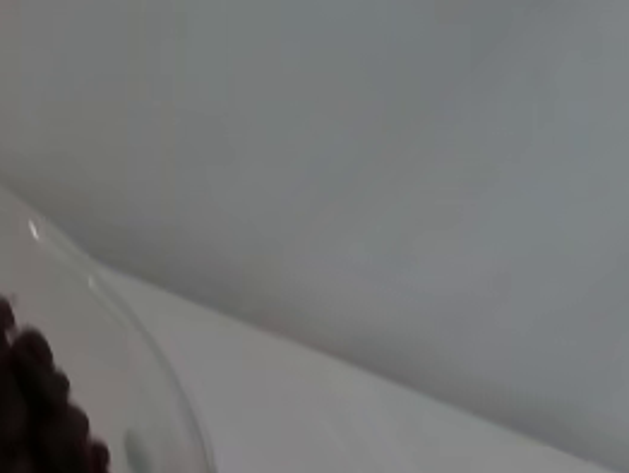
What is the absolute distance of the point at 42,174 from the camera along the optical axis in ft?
1.484

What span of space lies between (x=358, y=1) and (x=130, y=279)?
0.129 metres

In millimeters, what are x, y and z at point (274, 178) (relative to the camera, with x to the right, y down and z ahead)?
(-14, -20, 500)

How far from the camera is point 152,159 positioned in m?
0.468

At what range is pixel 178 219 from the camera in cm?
49.4

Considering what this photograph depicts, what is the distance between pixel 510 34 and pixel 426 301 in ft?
0.438

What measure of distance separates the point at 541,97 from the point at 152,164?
148 mm

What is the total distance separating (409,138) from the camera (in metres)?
0.515

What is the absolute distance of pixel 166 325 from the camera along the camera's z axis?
0.505 m

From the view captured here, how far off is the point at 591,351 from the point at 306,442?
7.68 inches

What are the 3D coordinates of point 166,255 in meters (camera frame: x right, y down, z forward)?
(-0.051, 0.007, 0.506)

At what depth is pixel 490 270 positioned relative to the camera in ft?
1.943

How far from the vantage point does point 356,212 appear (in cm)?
53.3

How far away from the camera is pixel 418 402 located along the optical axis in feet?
2.043

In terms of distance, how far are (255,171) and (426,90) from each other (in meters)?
0.065

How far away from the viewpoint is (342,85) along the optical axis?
0.481m

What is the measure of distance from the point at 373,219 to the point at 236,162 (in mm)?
74

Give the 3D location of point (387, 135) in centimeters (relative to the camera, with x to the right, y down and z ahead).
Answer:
(2.5, -3.5, 50.9)
